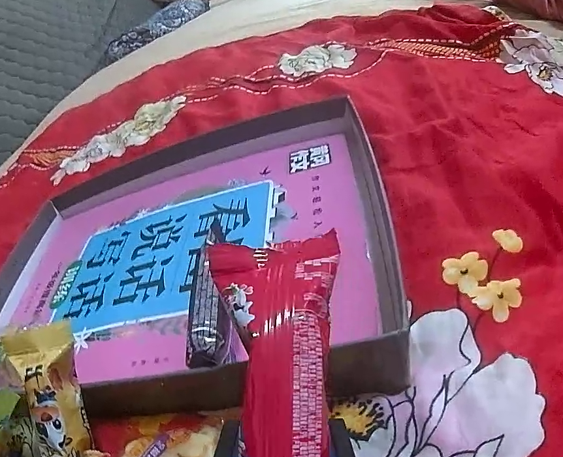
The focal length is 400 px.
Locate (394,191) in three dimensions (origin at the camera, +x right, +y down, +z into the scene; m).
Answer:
(0.068, -0.024, 0.239)

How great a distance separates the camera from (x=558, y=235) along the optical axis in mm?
185

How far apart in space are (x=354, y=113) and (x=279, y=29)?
50.1 cm

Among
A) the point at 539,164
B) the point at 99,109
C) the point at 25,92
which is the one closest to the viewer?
the point at 539,164

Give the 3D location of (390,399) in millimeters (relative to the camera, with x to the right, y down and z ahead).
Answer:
(42, 64, 139)

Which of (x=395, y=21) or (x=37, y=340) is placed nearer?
(x=37, y=340)

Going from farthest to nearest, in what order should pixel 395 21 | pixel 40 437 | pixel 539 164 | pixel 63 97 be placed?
pixel 63 97, pixel 395 21, pixel 539 164, pixel 40 437

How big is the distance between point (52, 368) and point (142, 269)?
0.388 ft

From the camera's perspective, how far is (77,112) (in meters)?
0.676

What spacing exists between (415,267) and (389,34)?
387 millimetres

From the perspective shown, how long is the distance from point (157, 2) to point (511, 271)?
6.439ft

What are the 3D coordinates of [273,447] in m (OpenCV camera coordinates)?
(-0.002, 0.050, 0.083)

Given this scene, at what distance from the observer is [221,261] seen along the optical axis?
11.5 centimetres

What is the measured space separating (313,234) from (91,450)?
0.536ft

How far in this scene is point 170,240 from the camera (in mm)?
273

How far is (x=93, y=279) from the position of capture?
27.2 cm

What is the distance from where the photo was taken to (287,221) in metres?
0.247

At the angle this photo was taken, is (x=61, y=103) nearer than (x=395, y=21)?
No

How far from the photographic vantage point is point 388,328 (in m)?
0.153

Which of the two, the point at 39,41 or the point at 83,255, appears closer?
the point at 83,255

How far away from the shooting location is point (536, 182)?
8.23 inches

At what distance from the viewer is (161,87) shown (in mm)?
576

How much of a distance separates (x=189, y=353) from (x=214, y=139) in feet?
0.720
